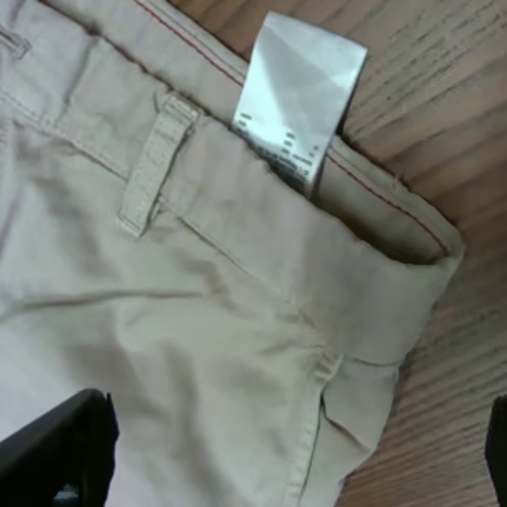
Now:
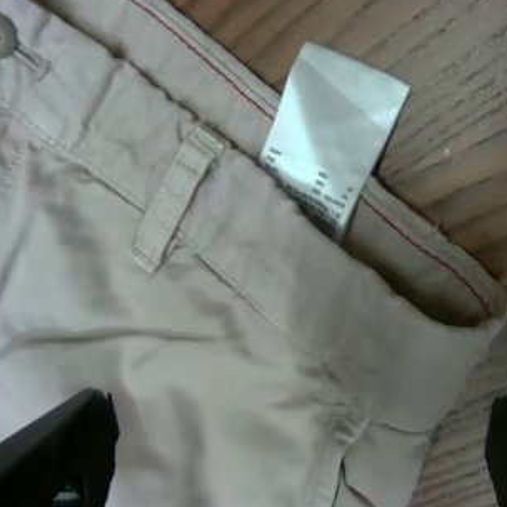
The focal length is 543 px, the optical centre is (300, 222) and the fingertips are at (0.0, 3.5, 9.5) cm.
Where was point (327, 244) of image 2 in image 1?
[298, 199]
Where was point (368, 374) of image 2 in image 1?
[339, 315]
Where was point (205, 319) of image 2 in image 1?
[190, 276]
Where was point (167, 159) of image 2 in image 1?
[146, 128]
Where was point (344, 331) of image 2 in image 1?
[316, 277]
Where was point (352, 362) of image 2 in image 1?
[325, 306]
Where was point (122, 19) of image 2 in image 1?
out of view
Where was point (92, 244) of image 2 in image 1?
[80, 212]
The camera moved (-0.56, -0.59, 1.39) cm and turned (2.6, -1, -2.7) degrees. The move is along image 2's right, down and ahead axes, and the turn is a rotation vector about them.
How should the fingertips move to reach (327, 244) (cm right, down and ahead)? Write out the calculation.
In image 1: (298, 199)
Lens distortion: small
Corrected for the turn = (298, 199) rotated by (-2.6, 1, 2.7) degrees = (308, 224)
Disparity in y = 224 − 244 = -20 px
Pixels from centre = 224 − 222 = 2 px
Depth = (focal length × move down − pixels from centre × move ahead) ÷ disparity = (543 × (-0.59) − 2 × 1.39) ÷ (-20) = (-320.37 − 2.78) ÷ (-20) = -323.15 ÷ (-20) = 16.2 cm
Right of the camera = (x − centre x) × depth ÷ focal length = (327 − 300) × 16.2 ÷ 543 = 0.8 cm
Down from the camera = (y − centre y) × depth ÷ focal length = (244 − 222) × 16.2 ÷ 543 = 0.7 cm
Offset = (right, down, depth) − fingertips = (0.8, 0.7, 16.2) − (0.0, 3.5, 9.5) = (0.8, -2.8, 6.7) cm
If I closed now, would that point be between the fingertips? no
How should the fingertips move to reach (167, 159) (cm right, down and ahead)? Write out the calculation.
In image 1: (146, 128)
Lens distortion: small
Corrected for the turn = (146, 128) rotated by (-2.6, 1, 2.7) degrees = (161, 147)
Disparity in y = 147 − 159 = -12 px
Pixels from centre = 147 − 222 = -75 px
Depth = (focal length × move down − pixels from centre × move ahead) ÷ disparity = (543 × (-0.59) − (-75) × 1.39) ÷ (-12) = (-320.37 − (-104.25)) ÷ (-12) = -216.12 ÷ (-12) = 18.0 cm
Right of the camera = (x − centre x) × depth ÷ focal length = (167 − 300) × 18.0 ÷ 543 = -4.4 cm
Down from the camera = (y − centre y) × depth ÷ focal length = (159 − 222) × 18.0 ÷ 543 = -2.1 cm
Offset = (right, down, depth) − fingertips = (-4.4, -2.1, 18.0) − (0.0, 3.5, 9.5) = (-4.4, -5.6, 8.5) cm
If I closed now, would that point be between the fingertips? no
